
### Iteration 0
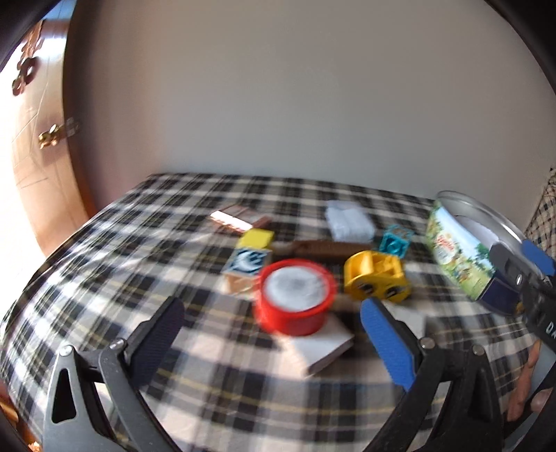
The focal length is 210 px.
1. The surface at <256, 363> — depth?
5.3 inches.
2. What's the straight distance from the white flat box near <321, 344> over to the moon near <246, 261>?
3.8 inches.
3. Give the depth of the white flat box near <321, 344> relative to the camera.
4.9 inches.
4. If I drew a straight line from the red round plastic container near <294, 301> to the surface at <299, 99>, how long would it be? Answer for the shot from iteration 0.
15.6 inches.

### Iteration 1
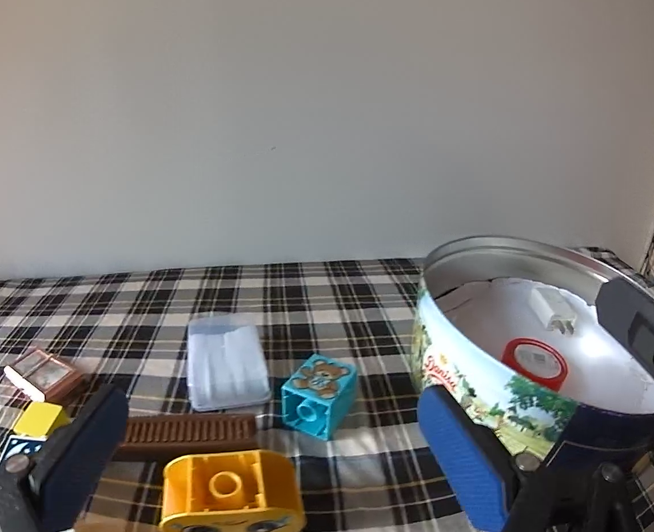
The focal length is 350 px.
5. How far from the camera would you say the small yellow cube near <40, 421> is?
5.5 inches.
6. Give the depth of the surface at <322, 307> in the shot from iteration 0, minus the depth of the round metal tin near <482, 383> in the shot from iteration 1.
-1.5 inches.

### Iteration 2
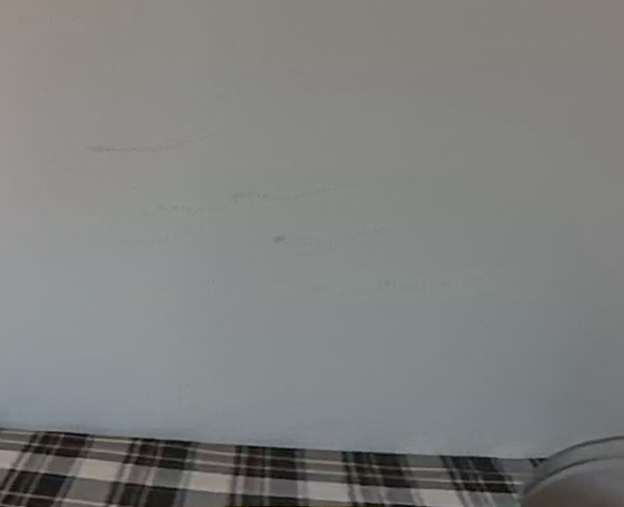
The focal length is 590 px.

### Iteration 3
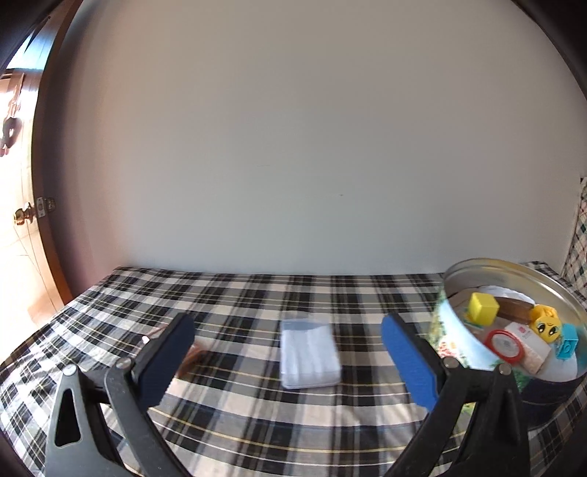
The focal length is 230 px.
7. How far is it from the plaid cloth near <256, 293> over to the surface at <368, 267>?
7.6 inches.
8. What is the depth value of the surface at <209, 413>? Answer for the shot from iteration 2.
14.3 inches.

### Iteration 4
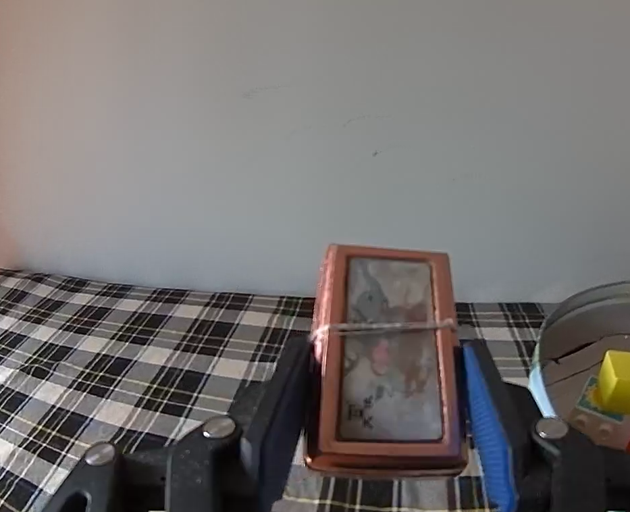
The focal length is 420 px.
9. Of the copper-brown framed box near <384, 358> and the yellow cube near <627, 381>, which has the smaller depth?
The copper-brown framed box.

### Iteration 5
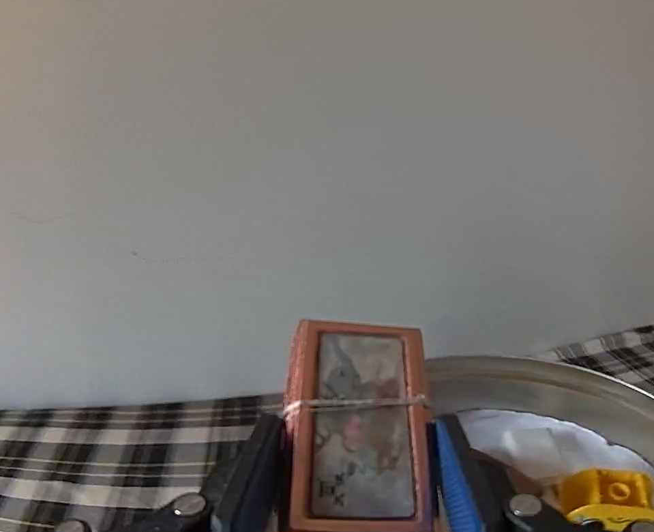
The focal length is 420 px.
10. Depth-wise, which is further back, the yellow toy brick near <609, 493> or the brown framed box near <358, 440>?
The yellow toy brick.
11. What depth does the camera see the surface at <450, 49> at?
11.8 inches.
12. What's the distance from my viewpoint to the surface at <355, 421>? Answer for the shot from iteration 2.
14.6 inches.
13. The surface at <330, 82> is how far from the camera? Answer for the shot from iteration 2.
13.3 inches.
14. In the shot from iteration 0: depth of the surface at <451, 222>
7.9 inches.
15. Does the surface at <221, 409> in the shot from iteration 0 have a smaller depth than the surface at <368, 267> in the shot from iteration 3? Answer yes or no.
Yes.
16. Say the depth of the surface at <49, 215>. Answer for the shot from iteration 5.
11.6 inches.
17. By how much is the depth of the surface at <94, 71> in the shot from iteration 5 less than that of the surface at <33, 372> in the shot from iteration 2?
3.2 inches.
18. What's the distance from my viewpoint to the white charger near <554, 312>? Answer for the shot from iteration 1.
11.0 inches.
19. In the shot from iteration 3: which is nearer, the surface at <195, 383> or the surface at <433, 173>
The surface at <195, 383>.
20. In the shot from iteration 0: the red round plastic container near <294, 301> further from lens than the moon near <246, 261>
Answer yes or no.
No.
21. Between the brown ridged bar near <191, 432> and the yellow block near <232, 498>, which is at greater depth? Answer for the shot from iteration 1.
The brown ridged bar.
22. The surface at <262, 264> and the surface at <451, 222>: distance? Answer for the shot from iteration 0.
9.6 inches.
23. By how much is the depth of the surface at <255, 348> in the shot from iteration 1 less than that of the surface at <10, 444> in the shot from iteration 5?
1.5 inches.
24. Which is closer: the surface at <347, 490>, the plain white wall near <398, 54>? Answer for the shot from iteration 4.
The surface at <347, 490>.
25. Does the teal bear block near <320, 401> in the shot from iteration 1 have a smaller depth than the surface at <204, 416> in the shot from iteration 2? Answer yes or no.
Yes.
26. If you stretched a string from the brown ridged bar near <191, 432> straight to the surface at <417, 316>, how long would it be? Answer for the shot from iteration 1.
6.4 inches.
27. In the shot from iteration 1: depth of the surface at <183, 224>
14.9 inches.
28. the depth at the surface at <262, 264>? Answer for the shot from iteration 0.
7.3 inches.
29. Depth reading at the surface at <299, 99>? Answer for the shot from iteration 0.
14.2 inches.
